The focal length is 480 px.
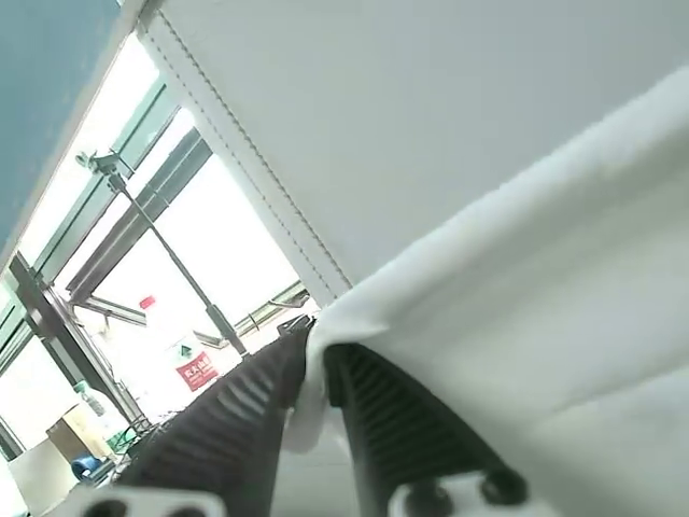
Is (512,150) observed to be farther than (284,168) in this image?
No

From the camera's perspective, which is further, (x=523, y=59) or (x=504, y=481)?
(x=523, y=59)

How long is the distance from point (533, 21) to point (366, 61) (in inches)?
6.38

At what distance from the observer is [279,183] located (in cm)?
57.5

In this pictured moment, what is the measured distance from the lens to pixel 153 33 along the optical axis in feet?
2.02

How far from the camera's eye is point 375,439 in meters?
0.09

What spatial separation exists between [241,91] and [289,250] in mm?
196

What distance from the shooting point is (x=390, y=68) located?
499 mm

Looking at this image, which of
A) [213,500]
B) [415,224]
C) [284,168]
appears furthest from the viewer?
[284,168]

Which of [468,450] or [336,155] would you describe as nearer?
[468,450]

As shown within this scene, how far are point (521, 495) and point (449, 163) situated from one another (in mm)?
445

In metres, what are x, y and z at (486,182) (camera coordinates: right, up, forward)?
(0.141, 0.075, 0.479)

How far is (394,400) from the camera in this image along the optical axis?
10.3cm

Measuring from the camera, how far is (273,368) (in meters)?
0.11

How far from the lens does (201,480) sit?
0.08m

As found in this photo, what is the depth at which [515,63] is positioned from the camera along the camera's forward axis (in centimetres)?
45.2

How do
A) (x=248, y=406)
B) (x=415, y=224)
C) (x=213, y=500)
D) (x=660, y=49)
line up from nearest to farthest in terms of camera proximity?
(x=213, y=500)
(x=248, y=406)
(x=660, y=49)
(x=415, y=224)

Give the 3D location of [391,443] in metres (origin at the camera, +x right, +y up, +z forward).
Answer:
(0.009, -0.034, 0.091)

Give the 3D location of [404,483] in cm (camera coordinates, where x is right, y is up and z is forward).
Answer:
(1.0, -3.7, 8.1)

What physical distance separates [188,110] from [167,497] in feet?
2.00

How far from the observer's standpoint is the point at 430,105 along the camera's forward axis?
489 mm

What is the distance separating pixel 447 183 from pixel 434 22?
15.6 cm

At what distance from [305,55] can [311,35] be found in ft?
0.07
